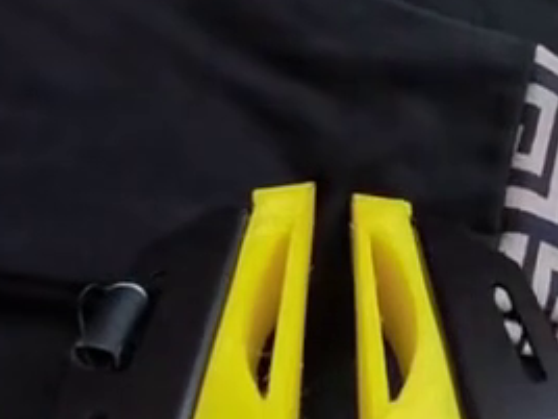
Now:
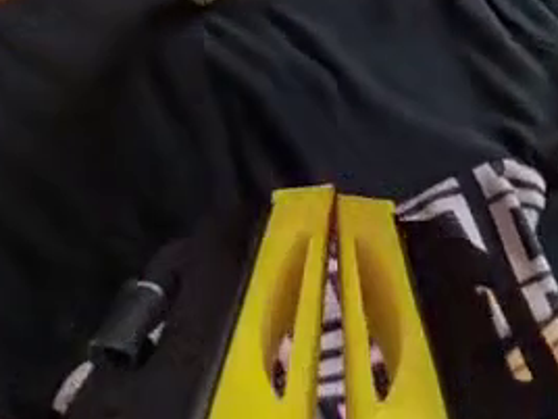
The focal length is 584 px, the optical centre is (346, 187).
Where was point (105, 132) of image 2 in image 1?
out of view
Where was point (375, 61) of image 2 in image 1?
out of view
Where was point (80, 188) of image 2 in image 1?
out of view
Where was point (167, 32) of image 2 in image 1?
out of view
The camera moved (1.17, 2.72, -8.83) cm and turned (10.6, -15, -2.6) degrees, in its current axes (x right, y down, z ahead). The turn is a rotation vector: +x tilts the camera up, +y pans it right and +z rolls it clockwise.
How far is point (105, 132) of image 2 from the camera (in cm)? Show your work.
In image 1: out of view, so can't triangulate
Estimated depth ≈ 28.7 cm
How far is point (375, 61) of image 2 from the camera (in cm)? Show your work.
In image 1: out of view, so can't triangulate
Estimated depth ≈ 31.4 cm
